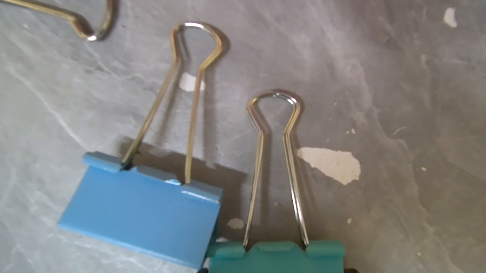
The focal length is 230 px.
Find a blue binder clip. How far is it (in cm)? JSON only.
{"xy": [131, 206], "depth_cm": 7.9}
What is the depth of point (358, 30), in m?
0.087
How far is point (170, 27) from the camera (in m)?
0.088
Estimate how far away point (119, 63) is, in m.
0.090
